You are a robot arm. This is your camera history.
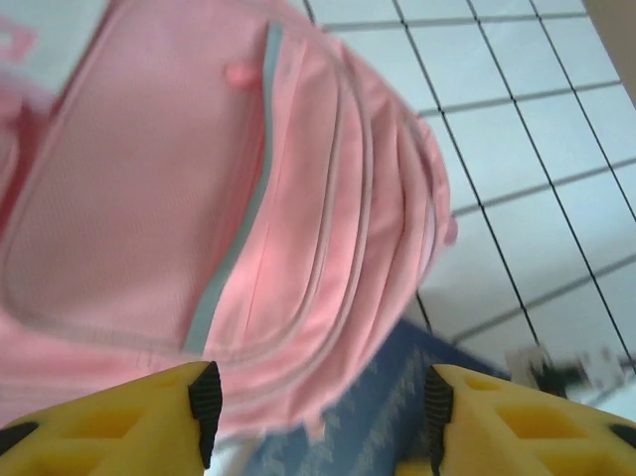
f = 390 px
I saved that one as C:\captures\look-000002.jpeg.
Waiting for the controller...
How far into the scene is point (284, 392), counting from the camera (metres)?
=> Around 0.218 m
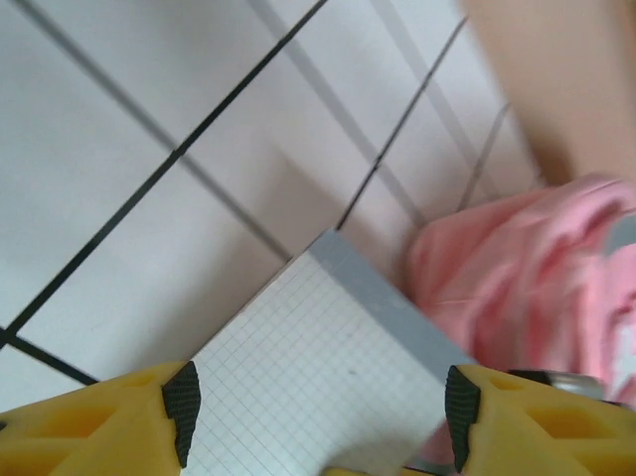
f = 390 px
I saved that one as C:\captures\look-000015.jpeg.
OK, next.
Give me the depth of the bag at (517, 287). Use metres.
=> Around 0.234 m
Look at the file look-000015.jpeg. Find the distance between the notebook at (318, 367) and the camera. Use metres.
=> Around 0.169 m
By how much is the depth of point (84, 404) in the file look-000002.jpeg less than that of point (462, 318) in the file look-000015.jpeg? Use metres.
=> 0.151 m
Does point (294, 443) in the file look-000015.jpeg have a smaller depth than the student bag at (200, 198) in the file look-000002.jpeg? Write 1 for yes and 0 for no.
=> 1
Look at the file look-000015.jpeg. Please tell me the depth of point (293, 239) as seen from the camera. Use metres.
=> Around 0.227 m
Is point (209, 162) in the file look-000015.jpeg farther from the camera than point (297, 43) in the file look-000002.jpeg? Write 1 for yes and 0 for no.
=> 0
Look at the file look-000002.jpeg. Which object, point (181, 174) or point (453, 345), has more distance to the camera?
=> Point (453, 345)
